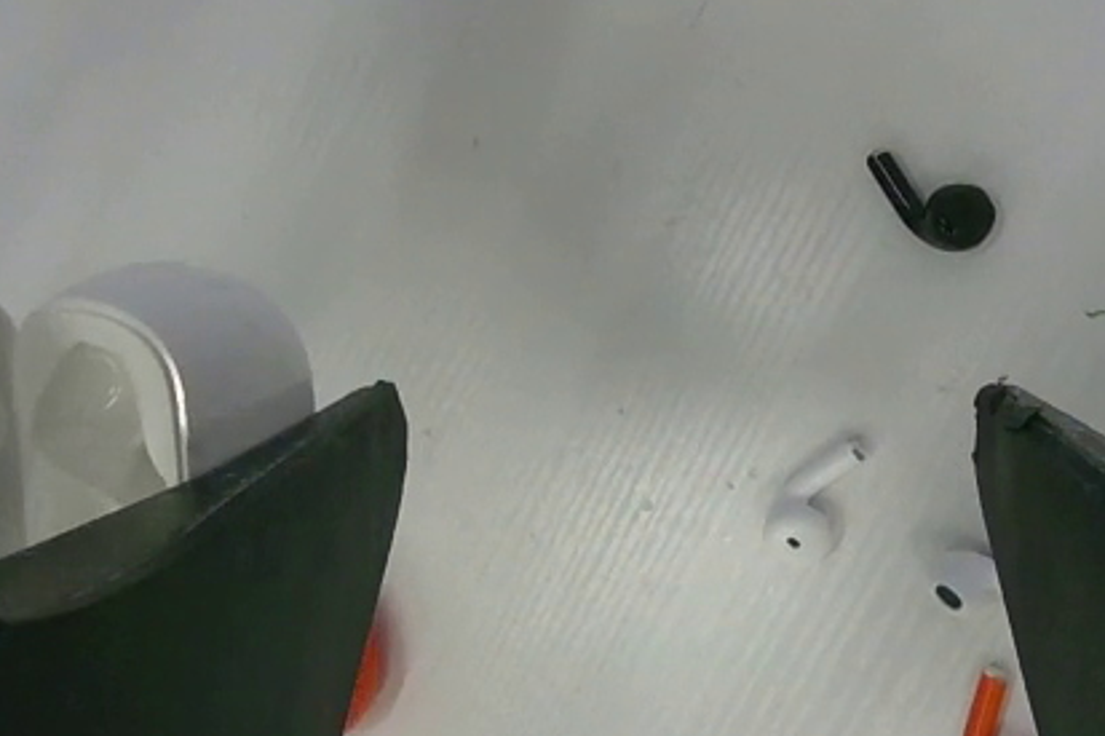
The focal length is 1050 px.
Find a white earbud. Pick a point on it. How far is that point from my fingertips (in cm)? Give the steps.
Where the fingertips would meet: pixel (685, 405), depth ≈ 14.9 cm
White earbud: pixel (801, 531), depth ≈ 24.2 cm
Ahead = object depth − fingertip depth = 24.2 − 14.9 = 9.3 cm
Right of the fingertips ≈ 2.6 cm
Down from the fingertips ≈ 4.0 cm
Total distance = √(ahead² + right² + down²) = √(9.3² + 2.6² + 4.0²) = 10.5 cm
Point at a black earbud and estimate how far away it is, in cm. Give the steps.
Pixel: (956, 218)
Edges: (883, 188), (988, 230)
Apparent span = √((988 − 883)² + (230 − 188)²) = 113 px
Actual span ≈ 2.6 cm
Distance from the camera = focal length × actual span / apparent span = 1050 × 2.6 / 113 = 24.2 cm
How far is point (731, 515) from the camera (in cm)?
25.9
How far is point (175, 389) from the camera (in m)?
0.108
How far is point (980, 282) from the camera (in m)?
0.240
